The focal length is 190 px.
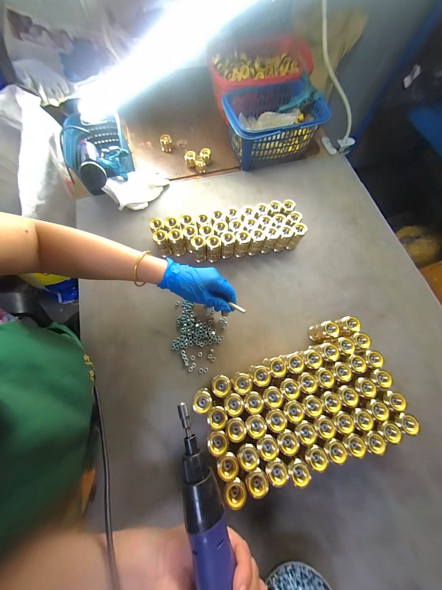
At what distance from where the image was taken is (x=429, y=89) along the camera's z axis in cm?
68.0

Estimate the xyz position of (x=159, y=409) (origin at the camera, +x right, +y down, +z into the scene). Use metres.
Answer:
(-0.110, 0.203, 0.344)

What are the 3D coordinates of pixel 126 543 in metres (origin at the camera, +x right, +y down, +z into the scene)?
(-0.098, 0.259, 0.201)

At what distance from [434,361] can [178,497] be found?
0.54m

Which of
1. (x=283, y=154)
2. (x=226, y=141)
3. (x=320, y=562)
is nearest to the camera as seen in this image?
(x=320, y=562)

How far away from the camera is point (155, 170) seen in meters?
0.54

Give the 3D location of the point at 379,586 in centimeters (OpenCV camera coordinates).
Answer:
(22.9, 42.0, 27.9)

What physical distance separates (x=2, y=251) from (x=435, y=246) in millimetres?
1571

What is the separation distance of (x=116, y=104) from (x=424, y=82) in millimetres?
1094

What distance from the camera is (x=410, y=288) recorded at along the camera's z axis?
44.1 centimetres

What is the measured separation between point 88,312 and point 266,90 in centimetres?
72.1

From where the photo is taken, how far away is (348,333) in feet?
1.18

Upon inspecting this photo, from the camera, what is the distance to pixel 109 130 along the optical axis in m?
0.55

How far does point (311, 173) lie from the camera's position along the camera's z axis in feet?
1.82

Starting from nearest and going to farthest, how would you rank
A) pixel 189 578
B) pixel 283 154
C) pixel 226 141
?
pixel 189 578 < pixel 283 154 < pixel 226 141

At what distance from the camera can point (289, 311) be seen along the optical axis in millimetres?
420

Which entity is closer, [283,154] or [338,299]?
[338,299]

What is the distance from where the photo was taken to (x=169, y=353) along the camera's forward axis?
0.38 m

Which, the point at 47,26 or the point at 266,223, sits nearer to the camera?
the point at 266,223

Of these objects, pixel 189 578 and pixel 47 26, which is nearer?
pixel 189 578

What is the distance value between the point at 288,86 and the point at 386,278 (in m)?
0.55

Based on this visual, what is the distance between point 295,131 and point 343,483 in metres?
0.73

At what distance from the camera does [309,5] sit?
21.49 inches
